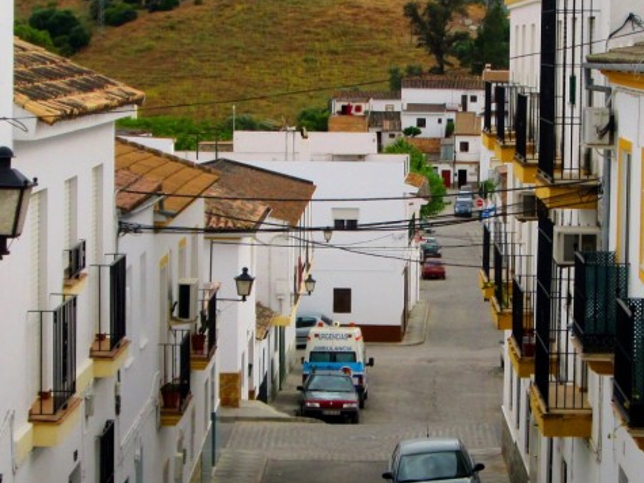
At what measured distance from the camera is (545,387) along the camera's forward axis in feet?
65.2

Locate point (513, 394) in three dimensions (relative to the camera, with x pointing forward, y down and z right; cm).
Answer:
(3162, 295, 370)

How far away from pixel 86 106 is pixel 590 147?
19.2 ft

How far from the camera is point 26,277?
14292 mm

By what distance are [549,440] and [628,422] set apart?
36.5ft

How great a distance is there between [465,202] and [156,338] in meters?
57.1

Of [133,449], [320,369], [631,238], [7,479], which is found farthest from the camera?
[320,369]

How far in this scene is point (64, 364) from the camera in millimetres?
15120

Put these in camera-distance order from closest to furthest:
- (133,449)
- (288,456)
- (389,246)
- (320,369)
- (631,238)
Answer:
(631,238)
(133,449)
(288,456)
(320,369)
(389,246)

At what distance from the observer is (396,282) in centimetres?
5812

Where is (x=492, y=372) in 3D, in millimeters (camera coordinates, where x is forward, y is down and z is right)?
(49581, 3969, 5181)

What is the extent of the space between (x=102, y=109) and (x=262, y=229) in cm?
1095

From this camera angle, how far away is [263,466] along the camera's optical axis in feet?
110

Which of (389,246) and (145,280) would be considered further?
(389,246)

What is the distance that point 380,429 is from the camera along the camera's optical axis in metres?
38.7

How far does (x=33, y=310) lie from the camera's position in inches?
573

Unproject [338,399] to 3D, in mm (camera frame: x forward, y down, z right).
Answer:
(41550, 4007, 413)

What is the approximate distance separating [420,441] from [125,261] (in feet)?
35.8

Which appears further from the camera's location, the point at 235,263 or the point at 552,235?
the point at 235,263

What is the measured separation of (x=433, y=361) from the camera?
175ft

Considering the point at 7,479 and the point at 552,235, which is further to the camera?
the point at 552,235

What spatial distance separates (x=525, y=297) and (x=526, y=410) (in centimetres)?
431

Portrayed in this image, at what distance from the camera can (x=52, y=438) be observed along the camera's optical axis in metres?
14.6
